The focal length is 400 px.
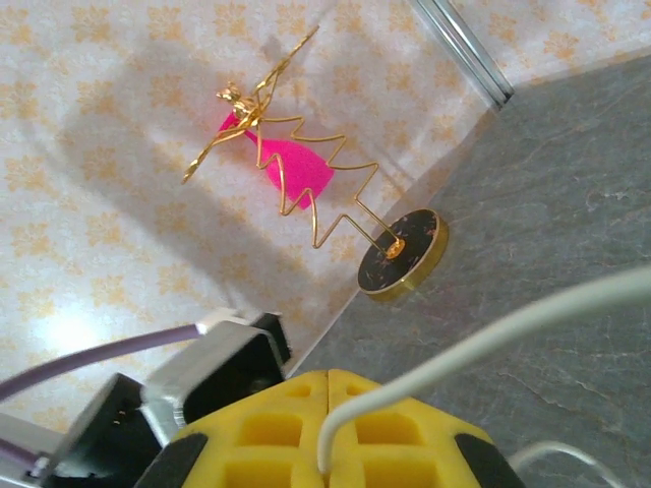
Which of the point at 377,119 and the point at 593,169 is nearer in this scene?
the point at 593,169

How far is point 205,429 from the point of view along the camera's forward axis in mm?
66

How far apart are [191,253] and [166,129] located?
19.0cm

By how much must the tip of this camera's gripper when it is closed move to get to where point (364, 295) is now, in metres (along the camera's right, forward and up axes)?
(0.053, 0.509, -0.047)

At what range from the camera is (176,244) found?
0.615 metres

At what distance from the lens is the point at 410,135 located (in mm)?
703

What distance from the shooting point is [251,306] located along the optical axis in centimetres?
66.8

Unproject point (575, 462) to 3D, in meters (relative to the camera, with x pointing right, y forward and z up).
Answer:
(0.160, 0.256, -0.144)

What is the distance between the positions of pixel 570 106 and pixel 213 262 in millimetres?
560

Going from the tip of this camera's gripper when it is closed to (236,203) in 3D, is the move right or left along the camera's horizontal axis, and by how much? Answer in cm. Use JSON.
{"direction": "left", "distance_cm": 14.8}

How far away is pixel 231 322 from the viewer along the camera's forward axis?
0.154 m

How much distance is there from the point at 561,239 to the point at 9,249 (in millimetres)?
693

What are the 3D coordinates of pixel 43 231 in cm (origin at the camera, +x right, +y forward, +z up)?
(-40.6, 55.8, 1.3)

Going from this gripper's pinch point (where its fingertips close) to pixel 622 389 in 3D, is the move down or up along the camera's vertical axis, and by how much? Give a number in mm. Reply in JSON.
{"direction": "down", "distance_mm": 65}

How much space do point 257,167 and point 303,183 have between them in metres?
0.099

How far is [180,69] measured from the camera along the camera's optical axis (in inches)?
22.73

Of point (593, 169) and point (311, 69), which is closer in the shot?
point (593, 169)

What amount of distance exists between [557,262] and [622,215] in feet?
0.219

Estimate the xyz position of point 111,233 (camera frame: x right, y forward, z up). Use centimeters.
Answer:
(-32.3, 58.5, 1.1)

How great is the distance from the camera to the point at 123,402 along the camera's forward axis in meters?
0.192

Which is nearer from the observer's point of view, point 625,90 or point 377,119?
point 625,90

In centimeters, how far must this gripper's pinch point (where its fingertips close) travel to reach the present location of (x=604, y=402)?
26.4

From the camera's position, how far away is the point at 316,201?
0.671m

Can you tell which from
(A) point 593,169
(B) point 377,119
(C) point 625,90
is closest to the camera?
(A) point 593,169

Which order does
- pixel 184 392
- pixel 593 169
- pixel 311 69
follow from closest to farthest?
pixel 184 392, pixel 593 169, pixel 311 69

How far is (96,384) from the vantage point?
611 millimetres

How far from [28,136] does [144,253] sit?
21.6 centimetres
